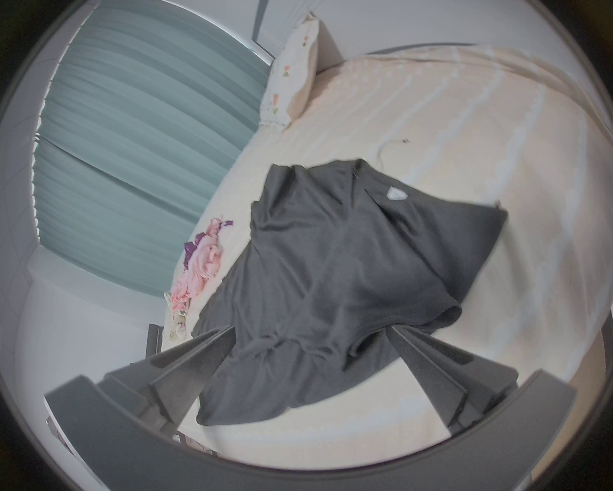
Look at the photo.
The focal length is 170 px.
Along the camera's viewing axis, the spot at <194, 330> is 40 cm out.
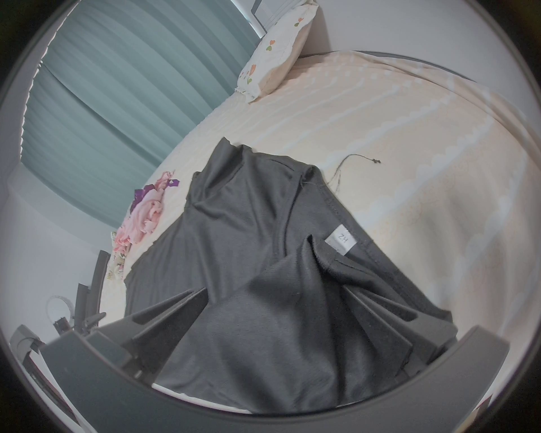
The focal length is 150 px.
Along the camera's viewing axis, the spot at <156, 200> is 41 cm out.
